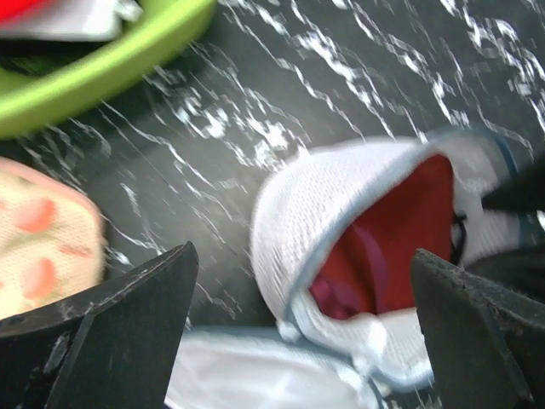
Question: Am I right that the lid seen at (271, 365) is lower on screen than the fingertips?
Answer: Yes.

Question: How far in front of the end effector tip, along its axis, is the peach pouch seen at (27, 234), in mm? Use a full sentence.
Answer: The gripper's remaining advance to be level with the peach pouch seen at (27, 234) is 67 millimeters.

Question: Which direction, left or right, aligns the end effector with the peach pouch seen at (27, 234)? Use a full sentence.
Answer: Horizontally, the peach pouch seen at (27, 234) is offset from the gripper to the left.

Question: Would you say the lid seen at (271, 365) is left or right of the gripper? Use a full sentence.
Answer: To line up with the lid seen at (271, 365), the gripper must shift left.

